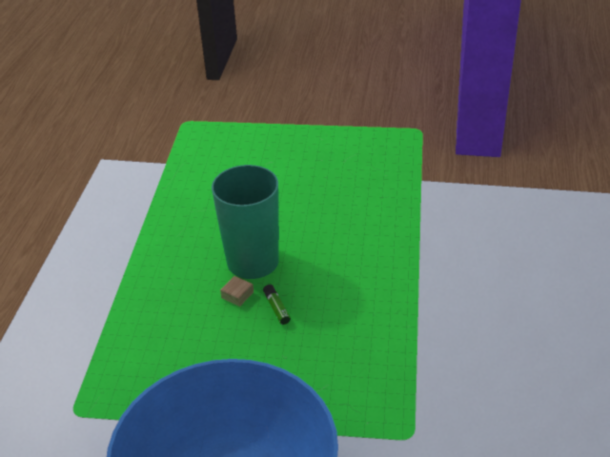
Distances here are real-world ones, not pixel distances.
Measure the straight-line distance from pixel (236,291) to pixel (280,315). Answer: 4.9 cm
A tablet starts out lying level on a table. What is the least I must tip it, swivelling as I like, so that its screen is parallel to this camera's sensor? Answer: 49 degrees
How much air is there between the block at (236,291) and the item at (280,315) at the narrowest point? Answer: 0.9 cm
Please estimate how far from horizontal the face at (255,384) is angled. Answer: 62 degrees
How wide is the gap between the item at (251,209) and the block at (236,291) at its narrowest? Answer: 0.9 cm
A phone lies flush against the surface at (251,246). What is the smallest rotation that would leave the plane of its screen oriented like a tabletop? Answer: 87 degrees
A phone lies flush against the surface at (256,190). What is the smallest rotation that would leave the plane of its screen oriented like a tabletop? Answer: 87 degrees
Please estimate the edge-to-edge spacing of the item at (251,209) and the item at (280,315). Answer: 1.9 cm
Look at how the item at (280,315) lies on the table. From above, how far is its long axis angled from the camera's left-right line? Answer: 68 degrees
